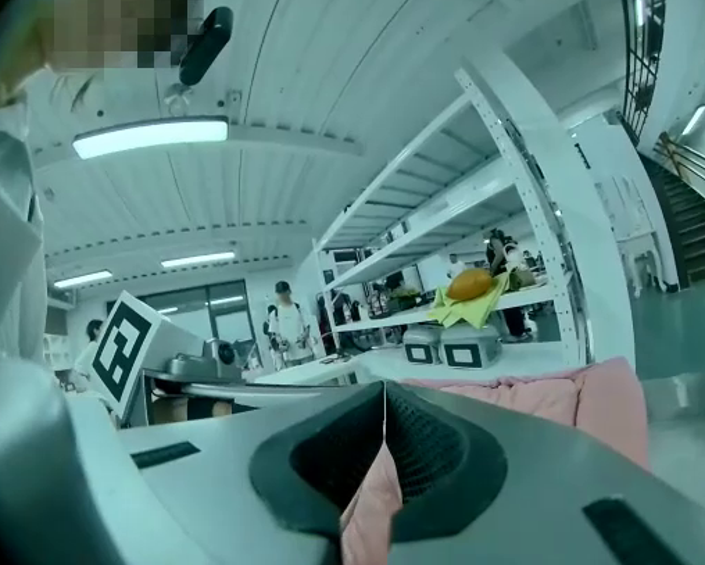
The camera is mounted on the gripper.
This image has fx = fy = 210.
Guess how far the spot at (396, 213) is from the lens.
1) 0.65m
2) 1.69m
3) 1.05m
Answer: 2) 1.69m
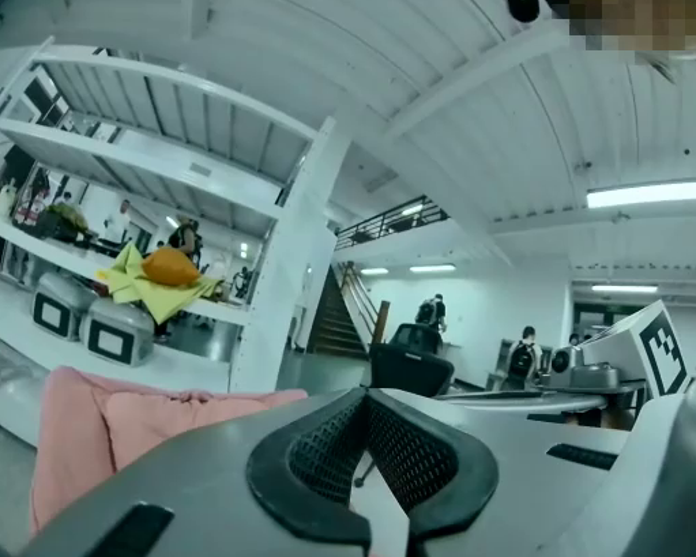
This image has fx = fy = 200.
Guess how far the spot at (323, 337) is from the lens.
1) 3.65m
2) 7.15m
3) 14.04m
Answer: 1) 3.65m
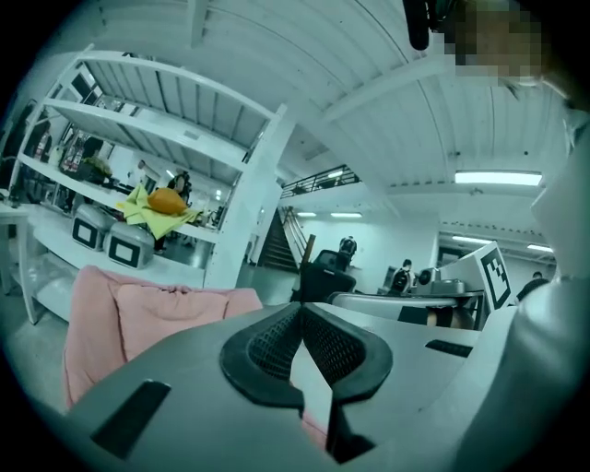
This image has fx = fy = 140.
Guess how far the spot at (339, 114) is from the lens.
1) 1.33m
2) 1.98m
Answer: 1) 1.33m
